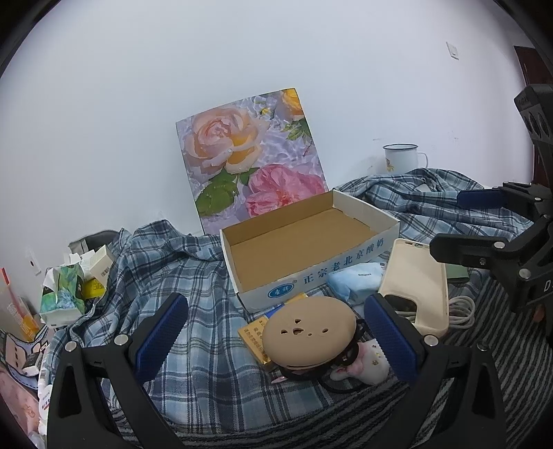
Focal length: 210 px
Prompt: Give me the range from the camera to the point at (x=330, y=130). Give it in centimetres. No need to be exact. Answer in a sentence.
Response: It's 53 cm away.

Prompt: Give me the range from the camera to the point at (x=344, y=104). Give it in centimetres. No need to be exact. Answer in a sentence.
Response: It's 51 cm away.

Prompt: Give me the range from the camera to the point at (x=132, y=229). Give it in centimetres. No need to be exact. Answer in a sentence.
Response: It's 50 cm away.

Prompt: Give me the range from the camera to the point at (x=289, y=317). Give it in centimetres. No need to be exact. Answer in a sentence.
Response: It's 18 cm away.

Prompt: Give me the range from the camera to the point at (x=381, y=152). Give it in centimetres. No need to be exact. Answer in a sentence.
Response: It's 59 cm away.

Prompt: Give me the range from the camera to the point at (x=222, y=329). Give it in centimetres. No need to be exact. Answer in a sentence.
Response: It's 22 cm away.

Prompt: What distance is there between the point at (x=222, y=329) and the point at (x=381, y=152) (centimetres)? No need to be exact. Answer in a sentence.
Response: It comes to 66 cm.

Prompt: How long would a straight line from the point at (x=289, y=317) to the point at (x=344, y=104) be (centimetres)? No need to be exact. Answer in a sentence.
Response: It's about 59 cm.

